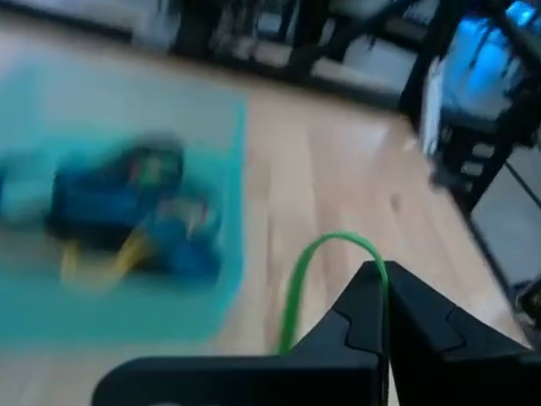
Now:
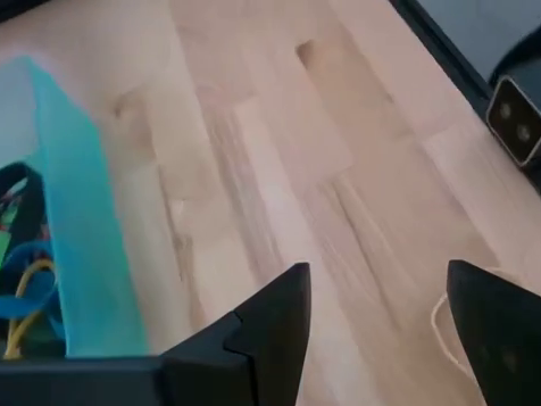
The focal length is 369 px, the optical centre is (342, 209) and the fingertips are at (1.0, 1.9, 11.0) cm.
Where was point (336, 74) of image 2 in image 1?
[415, 226]
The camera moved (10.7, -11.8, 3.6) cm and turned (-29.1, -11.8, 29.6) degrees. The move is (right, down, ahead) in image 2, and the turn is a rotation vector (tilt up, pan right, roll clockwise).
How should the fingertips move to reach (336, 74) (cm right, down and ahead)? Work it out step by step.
Same point in image 1: (415, 226)
Lens distortion: small
Corrected for the turn = (415, 226) rotated by (29.1, 11.8, -29.6) degrees = (457, -45)
Parallax in x = 457 - 336 = 121 px
Pixels from centre = 457 - 342 = 115 px
Depth = (focal length * move right - pixels from centre * move ahead) / parallax = (369 * 10.7 - 115 * 3.6) / 121 = (3948.3 - 414) / 121 = 3534.3 / 121 = 29.2 cm
Right of the camera = (x - centre x) * depth / focal length = (336 - 342) * 29.2 / 369 = -0.5 cm
Down from the camera = (y - centre y) * depth / focal length = (74 - 209) * 29.2 / 369 = -10.7 cm
Offset = (right, down, depth) - fingertips = (-0.5, -10.7, 29.2) - (1.0, 1.9, 11.0) = (-1.5, -12.6, 18.2) cm
Between the fingers? no
